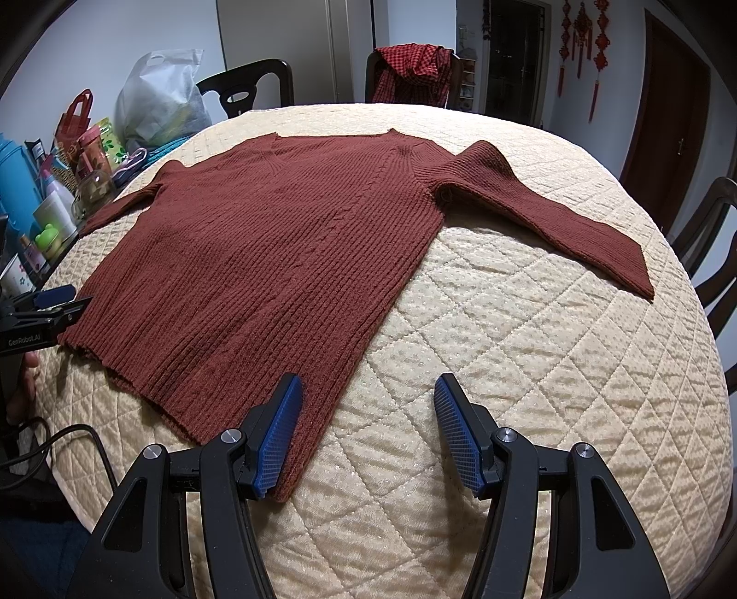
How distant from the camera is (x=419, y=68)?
0.71m

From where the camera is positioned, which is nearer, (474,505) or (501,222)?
(474,505)

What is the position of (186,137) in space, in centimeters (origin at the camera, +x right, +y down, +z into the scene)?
(-54.6, -52.3, 61.0)

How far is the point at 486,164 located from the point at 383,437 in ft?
0.76

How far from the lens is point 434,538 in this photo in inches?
3.13

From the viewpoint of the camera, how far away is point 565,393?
11.2 centimetres

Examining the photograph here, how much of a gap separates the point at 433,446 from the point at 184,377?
4.87 inches

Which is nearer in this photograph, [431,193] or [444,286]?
[444,286]

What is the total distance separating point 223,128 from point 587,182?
0.77 m

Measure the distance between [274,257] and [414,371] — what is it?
0.363 ft

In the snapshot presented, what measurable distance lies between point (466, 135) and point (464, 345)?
383mm

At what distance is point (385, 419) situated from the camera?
0.11 meters

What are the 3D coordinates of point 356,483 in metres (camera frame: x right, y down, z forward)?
(-0.004, 0.068, 0.096)

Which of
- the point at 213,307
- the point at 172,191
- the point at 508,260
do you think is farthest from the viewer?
the point at 172,191

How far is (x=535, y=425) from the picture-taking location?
105 mm

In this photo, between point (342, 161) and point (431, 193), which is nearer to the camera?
point (431, 193)

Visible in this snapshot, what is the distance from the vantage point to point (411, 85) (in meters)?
0.80

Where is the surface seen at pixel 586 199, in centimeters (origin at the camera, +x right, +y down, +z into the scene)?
(25.8, -13.0, 24.0)

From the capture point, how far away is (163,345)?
0.434 feet

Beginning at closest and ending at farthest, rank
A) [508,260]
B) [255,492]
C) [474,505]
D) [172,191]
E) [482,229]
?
[255,492]
[474,505]
[508,260]
[482,229]
[172,191]

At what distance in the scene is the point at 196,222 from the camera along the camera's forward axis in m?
0.20

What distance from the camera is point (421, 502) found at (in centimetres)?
9.0

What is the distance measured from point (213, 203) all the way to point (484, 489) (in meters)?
0.29
